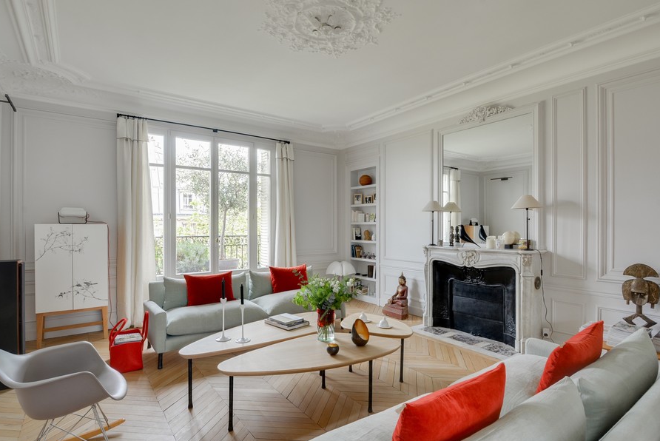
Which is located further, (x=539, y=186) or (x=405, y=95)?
(x=405, y=95)

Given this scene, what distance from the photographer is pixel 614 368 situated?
143 cm

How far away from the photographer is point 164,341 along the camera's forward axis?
3.40m

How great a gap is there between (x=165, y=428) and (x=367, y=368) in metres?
1.73

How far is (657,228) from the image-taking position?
9.54 feet

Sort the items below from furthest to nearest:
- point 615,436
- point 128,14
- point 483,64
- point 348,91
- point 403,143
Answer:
point 403,143 → point 348,91 → point 483,64 → point 128,14 → point 615,436

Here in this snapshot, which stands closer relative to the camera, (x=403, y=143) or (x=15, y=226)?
(x=15, y=226)

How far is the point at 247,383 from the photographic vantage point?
3040 millimetres

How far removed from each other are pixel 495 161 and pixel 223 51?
10.4 ft

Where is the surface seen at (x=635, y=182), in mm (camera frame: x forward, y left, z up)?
(3029, -2720, 339)

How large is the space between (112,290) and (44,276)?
76 centimetres

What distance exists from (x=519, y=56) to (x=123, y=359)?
15.2 ft

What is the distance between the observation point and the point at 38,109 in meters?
4.19

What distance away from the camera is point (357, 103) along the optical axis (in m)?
4.75

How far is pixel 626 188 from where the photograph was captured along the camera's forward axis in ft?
10.1

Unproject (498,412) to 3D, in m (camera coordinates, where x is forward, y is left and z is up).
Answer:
(1.22, -0.59, -0.68)

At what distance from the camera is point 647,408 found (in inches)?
45.0

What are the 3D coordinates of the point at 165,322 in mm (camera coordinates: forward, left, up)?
(3405, 1553, -971)

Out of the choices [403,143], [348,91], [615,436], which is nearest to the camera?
[615,436]

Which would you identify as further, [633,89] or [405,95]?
[405,95]

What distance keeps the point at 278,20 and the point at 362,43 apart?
2.49 ft

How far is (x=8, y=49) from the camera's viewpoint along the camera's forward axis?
129 inches

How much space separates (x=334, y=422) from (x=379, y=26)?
9.93 feet
